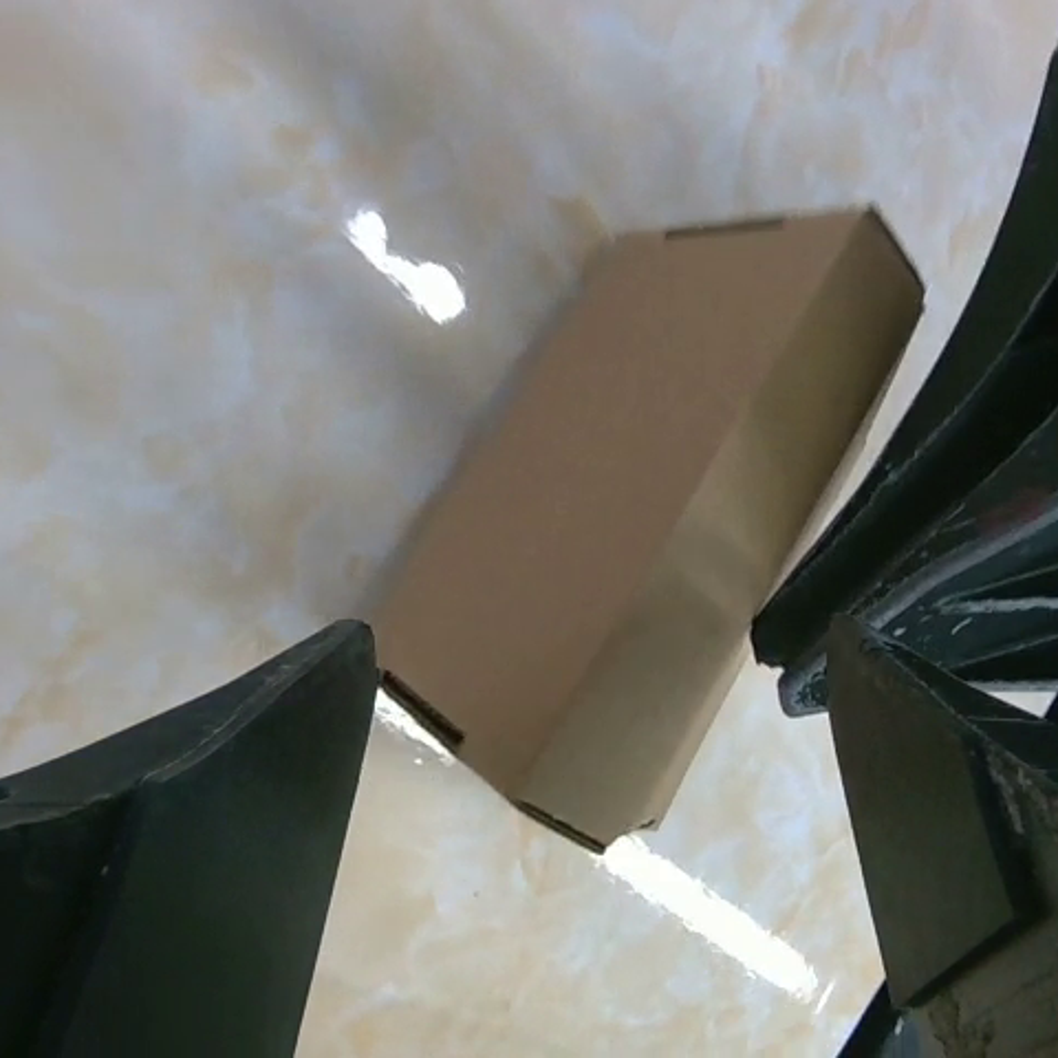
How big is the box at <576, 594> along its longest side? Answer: 5.1 inches.
